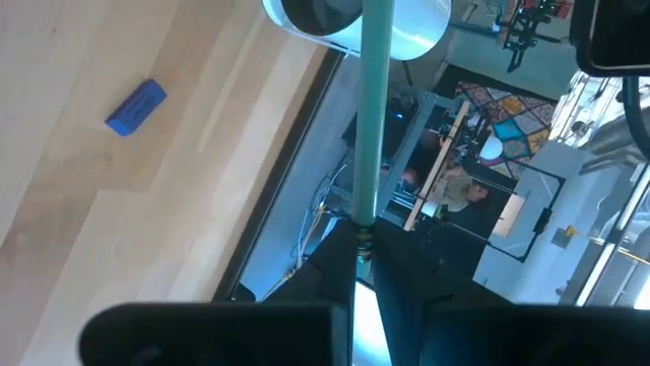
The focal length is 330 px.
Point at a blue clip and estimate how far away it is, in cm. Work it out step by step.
Pixel: (134, 107)
Edges: (114, 131), (160, 85)
Size in pixels = sqrt((160 - 114)**2 + (131 - 85)**2) = 65 px
Actual size ~ 5.1 cm
Depth = focal length * actual size / size in pixels = 330 * 5.1 / 65 = 25.9 cm
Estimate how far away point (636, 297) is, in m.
2.508
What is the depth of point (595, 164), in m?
2.996
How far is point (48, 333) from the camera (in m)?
0.280
